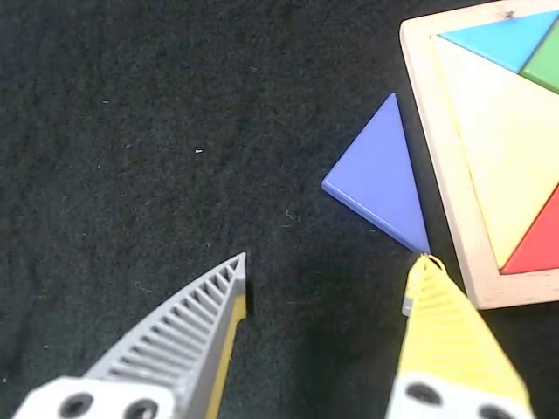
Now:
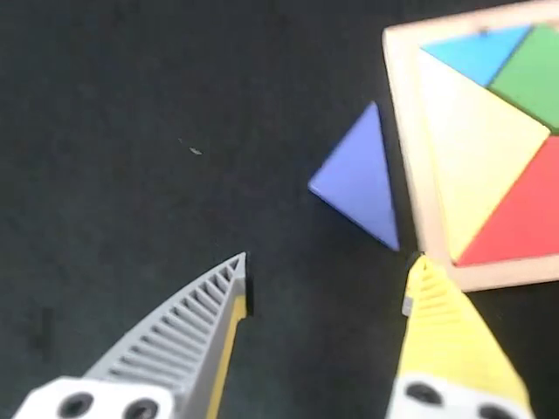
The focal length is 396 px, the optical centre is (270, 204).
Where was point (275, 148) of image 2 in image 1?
[283, 146]
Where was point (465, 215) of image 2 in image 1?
[508, 212]
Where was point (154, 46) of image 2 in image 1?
[158, 48]
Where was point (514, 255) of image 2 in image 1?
out of view
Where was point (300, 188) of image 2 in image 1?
[311, 188]
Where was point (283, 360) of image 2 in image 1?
[292, 392]
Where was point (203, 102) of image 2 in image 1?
[206, 101]
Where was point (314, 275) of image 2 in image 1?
[329, 287]
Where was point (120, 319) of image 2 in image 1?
[100, 339]
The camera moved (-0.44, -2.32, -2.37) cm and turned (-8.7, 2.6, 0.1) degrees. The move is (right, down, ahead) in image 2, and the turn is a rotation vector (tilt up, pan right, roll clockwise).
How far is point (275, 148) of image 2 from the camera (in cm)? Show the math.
In image 1: (283, 146)
Lens distortion: small
With the camera's turn undone = (283, 146) rotated by (8.7, -2.6, -0.1) degrees = (265, 83)
Shift in y = 83 - 148 = -65 px
Pixels from centre = 83 - 204 = -121 px
Depth = (focal length * move down - pixels from centre * move ahead) / shift = (396 * (-2.32) - (-121) * (-2.37)) / (-65) = (-918.72 - 286.77) / (-65) = -1205.49 / (-65) = 18.5 cm
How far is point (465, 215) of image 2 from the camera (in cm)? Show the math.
In image 1: (508, 212)
Lens distortion: small
With the camera's turn undone = (508, 212) rotated by (8.7, -2.6, -0.1) degrees = (486, 152)
Shift in y = 152 - 215 = -63 px
Pixels from centre = 152 - 204 = -52 px
Depth = (focal length * move down - pixels from centre * move ahead) / shift = (396 * (-2.32) - (-52) * (-2.37)) / (-63) = (-918.72 - 123.24) / (-63) = -1041.96 / (-63) = 16.5 cm
